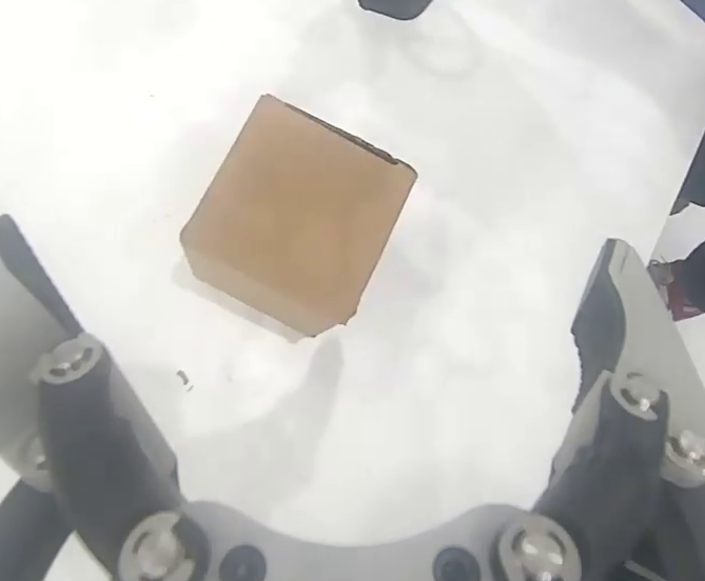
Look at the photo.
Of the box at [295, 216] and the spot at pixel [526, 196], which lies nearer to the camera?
The box at [295, 216] is closer.

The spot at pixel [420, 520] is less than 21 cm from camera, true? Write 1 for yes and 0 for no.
0

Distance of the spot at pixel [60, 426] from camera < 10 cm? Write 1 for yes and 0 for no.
1

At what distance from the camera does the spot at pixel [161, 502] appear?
Looks like 6.9 cm.

